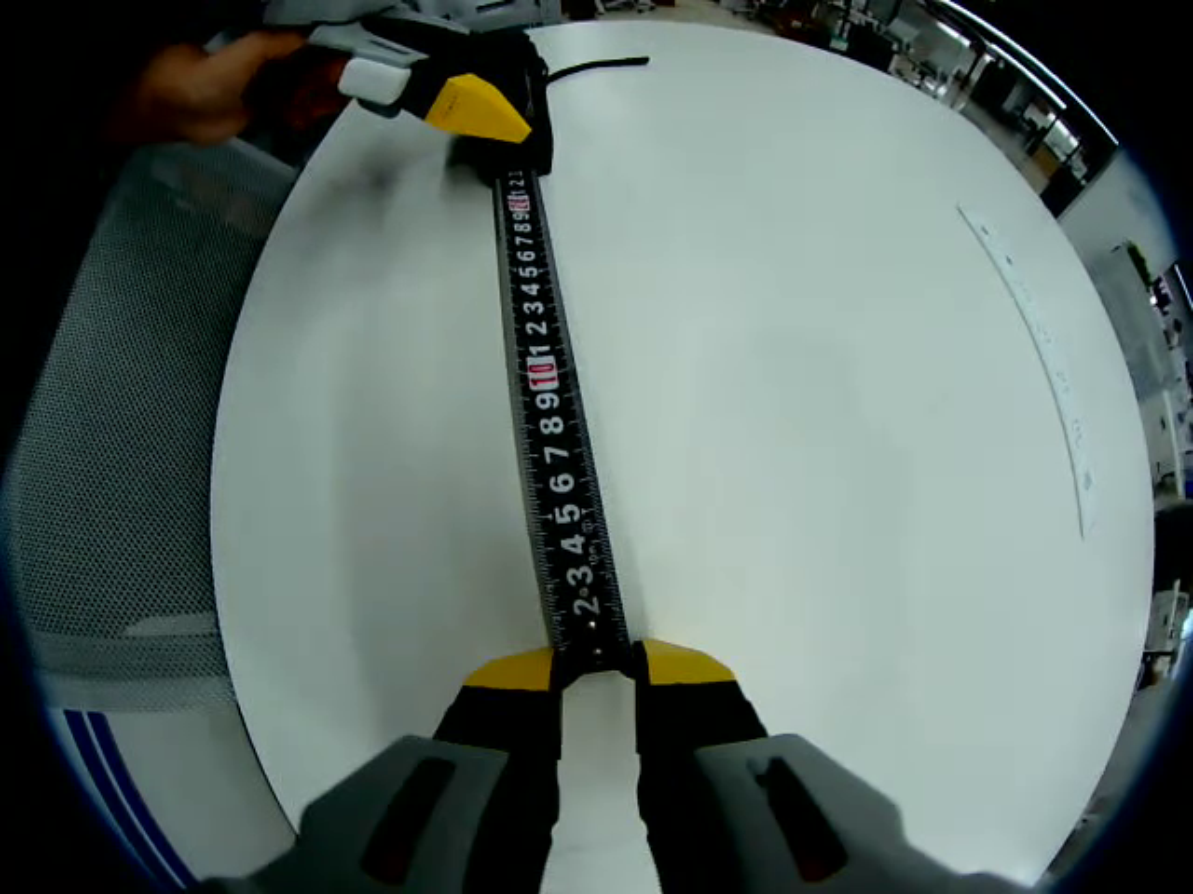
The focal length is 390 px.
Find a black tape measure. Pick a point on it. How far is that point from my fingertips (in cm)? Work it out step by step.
Where the fingertips would meet: at (613, 640), depth ≈ 12.5 cm
Black tape measure: at (565, 516), depth ≈ 11.6 cm
Forward = object depth − fingertip depth = 11.6 − 12.5 = -0.9 cm
Right of the fingertips ≈ -1.5 cm
Down from the fingertips ≈ -4.5 cm
Total distance = √(forward² + right² + down²) = √((-0.9)² + (-1.5)² + (-4.5)²) = 4.8 cm
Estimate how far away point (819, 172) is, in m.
0.175
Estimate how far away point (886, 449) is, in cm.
13.5
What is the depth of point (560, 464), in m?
0.121
